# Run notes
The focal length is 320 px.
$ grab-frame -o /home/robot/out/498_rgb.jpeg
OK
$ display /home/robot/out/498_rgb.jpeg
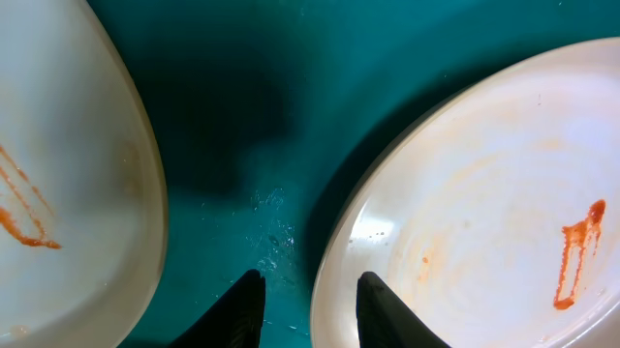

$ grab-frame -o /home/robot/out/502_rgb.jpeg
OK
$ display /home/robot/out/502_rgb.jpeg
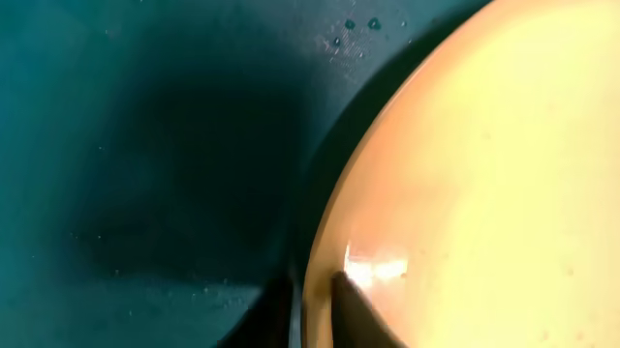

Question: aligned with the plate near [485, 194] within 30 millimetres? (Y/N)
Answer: N

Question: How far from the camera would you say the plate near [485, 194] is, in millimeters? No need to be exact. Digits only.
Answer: 101

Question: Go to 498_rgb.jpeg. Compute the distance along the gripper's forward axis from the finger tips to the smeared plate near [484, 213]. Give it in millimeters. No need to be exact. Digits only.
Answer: 38

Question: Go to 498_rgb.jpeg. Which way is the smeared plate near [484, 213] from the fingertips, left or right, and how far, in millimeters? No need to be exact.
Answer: right by 72

